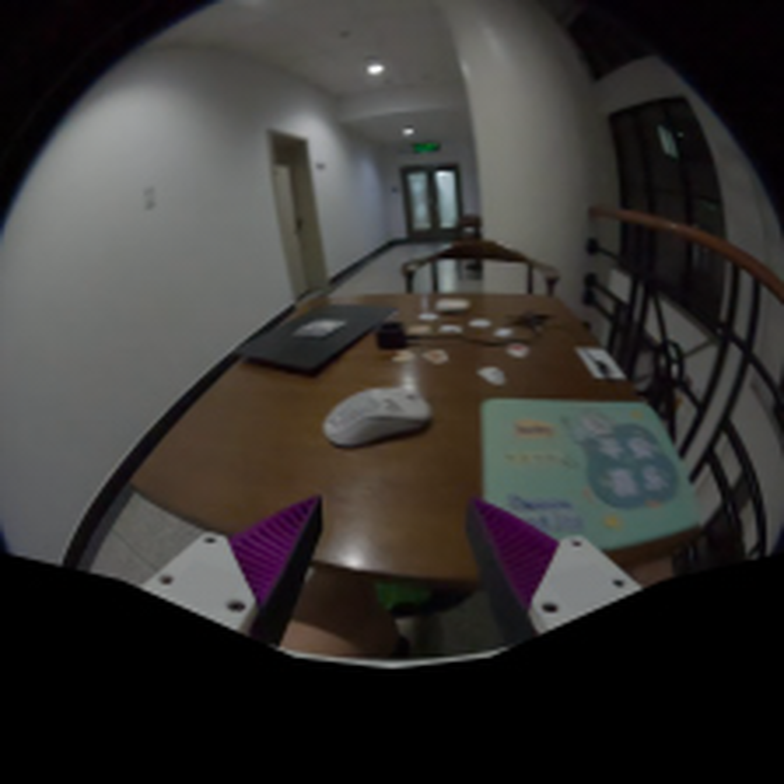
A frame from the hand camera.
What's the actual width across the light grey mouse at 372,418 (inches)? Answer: About 2.5 in.
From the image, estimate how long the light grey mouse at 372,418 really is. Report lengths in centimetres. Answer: About 12.4 cm.
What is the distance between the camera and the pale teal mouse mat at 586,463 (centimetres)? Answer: About 26.8 cm.
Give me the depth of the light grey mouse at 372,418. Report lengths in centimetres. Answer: About 33.7 cm.
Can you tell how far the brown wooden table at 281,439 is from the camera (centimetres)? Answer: About 35.7 cm.
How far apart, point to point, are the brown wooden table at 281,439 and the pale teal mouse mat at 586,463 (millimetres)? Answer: About 351 mm.
